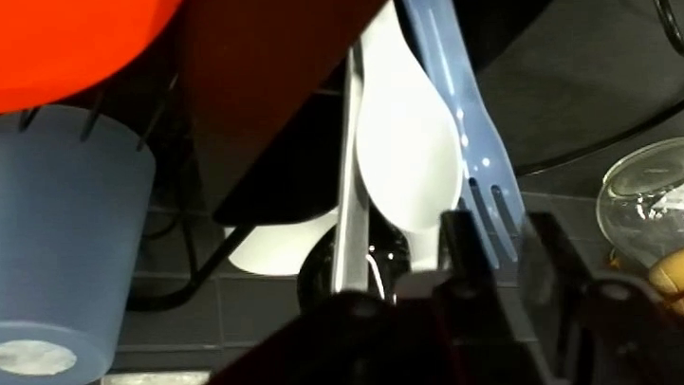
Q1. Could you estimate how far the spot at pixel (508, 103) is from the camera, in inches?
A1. Somewhere near 20.0 inches.

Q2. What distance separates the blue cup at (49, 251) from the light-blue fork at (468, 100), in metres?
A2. That's roughly 0.211 metres.

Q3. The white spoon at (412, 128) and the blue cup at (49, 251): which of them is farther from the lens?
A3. The blue cup is further away.

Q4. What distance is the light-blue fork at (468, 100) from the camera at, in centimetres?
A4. Around 19.4 centimetres.

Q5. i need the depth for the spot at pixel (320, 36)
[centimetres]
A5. Maybe 19.9 centimetres.

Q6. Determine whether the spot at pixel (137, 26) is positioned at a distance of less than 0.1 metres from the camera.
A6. no

